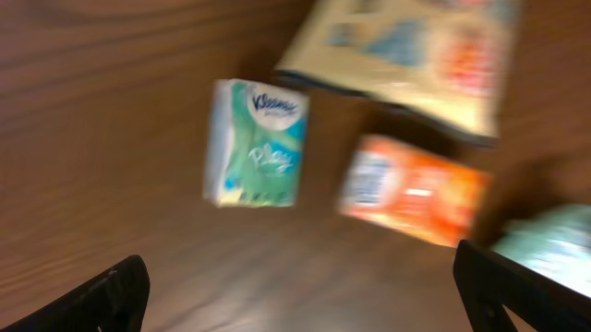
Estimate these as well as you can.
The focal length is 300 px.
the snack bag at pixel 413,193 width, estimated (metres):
0.05
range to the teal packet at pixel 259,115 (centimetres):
18
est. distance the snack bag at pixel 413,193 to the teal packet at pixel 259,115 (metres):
0.11
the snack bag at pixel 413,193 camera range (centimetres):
19
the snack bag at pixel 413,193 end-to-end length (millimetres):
85
